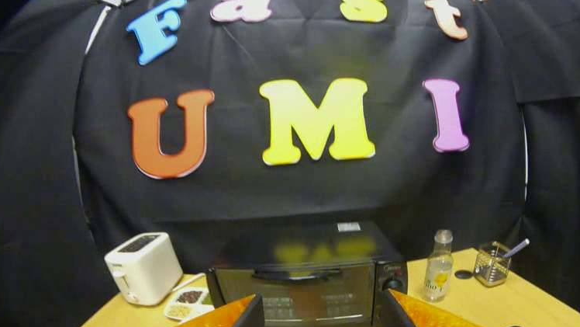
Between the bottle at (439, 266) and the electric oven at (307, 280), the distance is 27 centimeters.
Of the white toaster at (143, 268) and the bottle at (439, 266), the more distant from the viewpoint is the white toaster.
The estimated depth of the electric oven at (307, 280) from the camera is 32 centimeters.
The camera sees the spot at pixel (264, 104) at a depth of 71 centimeters.
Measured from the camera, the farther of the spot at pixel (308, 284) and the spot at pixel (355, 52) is the spot at pixel (355, 52).
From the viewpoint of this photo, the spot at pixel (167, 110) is 70 centimeters away.
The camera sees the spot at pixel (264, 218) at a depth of 69 centimeters.
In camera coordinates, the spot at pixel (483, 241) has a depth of 68 centimeters.
